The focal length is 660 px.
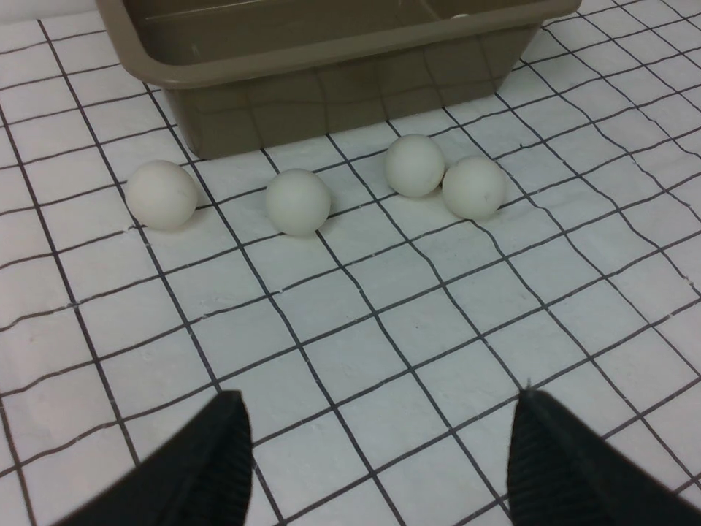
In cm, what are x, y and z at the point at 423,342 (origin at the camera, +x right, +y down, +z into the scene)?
(4.2, 4.6, 37.6)

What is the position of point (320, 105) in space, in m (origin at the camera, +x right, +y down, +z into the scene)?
(-0.019, -0.104, 0.437)

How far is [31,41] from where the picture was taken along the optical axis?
51.5 cm

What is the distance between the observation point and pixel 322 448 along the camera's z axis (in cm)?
33.0

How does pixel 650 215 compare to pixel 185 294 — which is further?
pixel 650 215

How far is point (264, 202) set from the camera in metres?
0.411

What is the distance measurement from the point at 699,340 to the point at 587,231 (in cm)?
9.9

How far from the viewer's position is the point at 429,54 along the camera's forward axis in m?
0.432

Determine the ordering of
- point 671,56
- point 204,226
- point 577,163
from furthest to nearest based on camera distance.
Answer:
point 671,56 > point 577,163 > point 204,226

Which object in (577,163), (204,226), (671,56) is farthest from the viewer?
(671,56)

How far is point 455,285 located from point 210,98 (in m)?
0.183

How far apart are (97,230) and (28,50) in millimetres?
195

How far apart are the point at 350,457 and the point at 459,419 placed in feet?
0.206

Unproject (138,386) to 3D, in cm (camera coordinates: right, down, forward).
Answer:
(-10.9, 6.4, 34.2)

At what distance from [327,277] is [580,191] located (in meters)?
0.205

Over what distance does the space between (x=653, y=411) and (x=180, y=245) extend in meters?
0.291

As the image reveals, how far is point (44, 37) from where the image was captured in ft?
1.705

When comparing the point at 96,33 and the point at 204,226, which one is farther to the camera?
the point at 96,33

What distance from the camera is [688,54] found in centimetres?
62.3

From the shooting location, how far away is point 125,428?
32.7 centimetres

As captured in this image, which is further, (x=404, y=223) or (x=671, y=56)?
(x=671, y=56)

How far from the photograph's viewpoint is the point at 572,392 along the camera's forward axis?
0.366m

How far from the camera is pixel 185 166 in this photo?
1.466 feet
